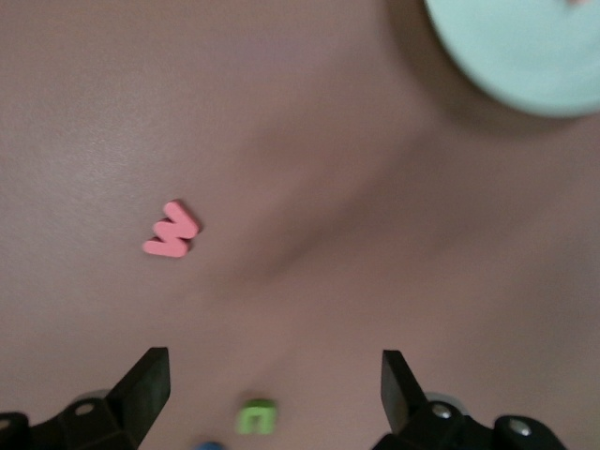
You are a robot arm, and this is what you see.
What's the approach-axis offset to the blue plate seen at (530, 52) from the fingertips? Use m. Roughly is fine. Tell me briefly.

Estimated 0.08m.

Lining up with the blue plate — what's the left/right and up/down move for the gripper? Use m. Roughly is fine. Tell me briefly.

0.15m right and 0.16m up, roughly.

